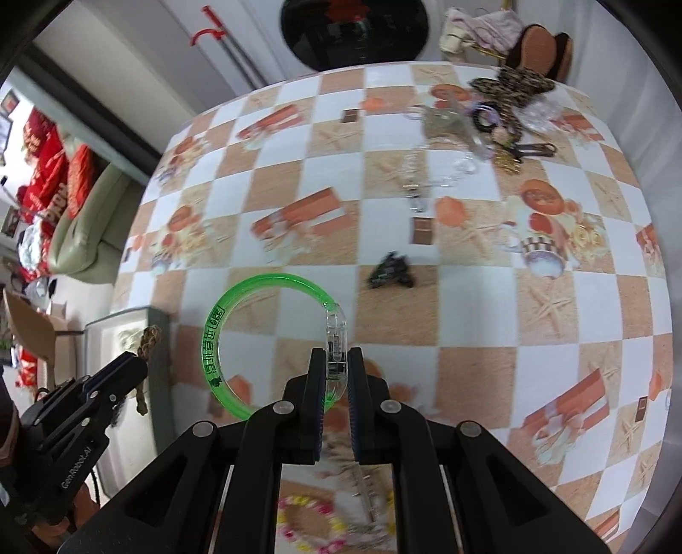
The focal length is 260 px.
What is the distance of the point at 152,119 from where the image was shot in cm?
60.1

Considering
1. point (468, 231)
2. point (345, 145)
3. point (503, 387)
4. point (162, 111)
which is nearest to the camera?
point (503, 387)

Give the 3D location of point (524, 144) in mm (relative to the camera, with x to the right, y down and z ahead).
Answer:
(206, -159, 194)

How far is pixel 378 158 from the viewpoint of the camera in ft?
0.78

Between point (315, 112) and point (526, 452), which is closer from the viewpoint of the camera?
point (526, 452)

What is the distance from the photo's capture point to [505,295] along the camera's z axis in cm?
17.4

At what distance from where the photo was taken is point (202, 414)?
22.0 cm

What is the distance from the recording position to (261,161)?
284 millimetres

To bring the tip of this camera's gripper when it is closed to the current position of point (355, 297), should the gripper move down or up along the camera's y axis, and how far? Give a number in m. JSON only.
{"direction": "up", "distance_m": 0.031}

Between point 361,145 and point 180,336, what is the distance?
28.4 centimetres

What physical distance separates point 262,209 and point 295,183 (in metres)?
0.04

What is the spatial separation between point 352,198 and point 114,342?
390 mm

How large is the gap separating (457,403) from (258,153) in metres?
0.34

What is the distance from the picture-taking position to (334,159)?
0.828 ft

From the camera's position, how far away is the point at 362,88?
271 mm

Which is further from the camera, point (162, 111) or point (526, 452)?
point (162, 111)

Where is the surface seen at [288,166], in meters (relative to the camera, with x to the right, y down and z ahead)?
(-0.051, -0.138, 0.268)

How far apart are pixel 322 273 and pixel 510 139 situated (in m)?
0.24

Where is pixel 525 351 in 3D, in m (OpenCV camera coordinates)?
(0.147, 0.047, 0.159)

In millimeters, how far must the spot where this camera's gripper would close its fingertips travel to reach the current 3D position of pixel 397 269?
93

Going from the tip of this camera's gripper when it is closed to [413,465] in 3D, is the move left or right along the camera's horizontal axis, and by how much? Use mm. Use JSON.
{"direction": "right", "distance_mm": 17}

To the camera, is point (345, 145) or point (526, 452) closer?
point (526, 452)

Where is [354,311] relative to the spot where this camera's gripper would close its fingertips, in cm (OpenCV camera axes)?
(1.4, -2.0, 7.7)

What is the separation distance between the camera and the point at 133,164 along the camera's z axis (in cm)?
68.1

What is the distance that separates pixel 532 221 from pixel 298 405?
23.6 cm

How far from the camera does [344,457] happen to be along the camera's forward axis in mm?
176

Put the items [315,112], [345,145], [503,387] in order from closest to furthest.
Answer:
[503,387] < [345,145] < [315,112]
